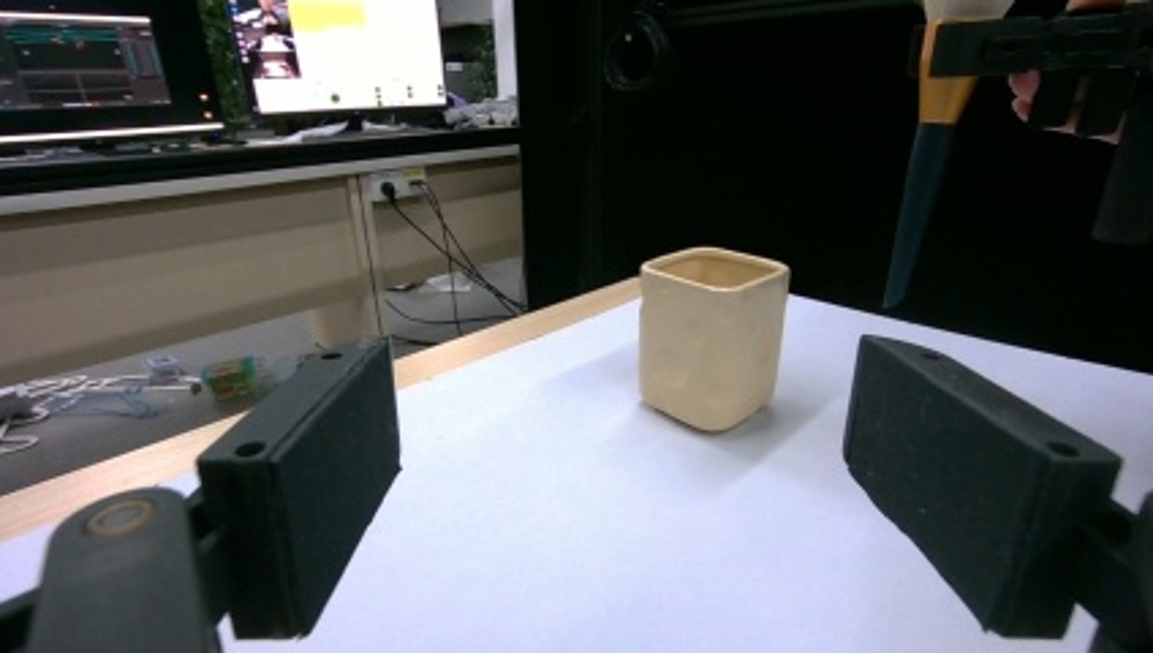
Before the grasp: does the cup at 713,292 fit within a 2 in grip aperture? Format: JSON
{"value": false}
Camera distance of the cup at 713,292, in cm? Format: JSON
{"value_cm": 37.0}
